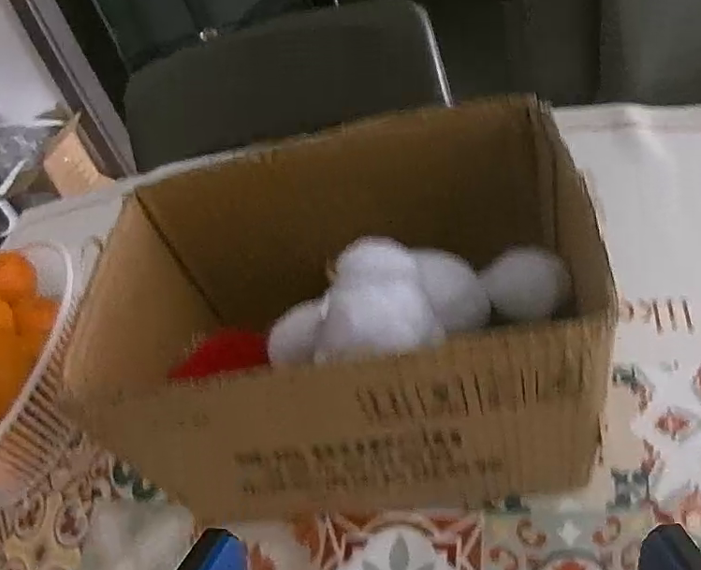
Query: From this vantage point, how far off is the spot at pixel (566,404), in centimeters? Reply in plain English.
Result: In camera coordinates, the spot at pixel (566,404) has a depth of 20.6 centimeters.
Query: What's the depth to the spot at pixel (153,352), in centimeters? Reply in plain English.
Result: Relative to the camera, the spot at pixel (153,352) sits at a depth of 31.7 centimeters.
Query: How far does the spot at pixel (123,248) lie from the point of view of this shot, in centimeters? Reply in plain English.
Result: The estimated depth of the spot at pixel (123,248) from the camera is 30.5 centimeters.
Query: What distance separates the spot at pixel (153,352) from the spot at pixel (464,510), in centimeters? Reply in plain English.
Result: distance from the spot at pixel (153,352) to the spot at pixel (464,510) is roughly 19.7 centimeters
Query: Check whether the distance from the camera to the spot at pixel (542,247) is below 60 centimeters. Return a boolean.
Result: true
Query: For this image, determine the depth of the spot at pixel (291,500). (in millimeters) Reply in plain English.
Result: The estimated depth of the spot at pixel (291,500) from the camera is 292 millimeters.
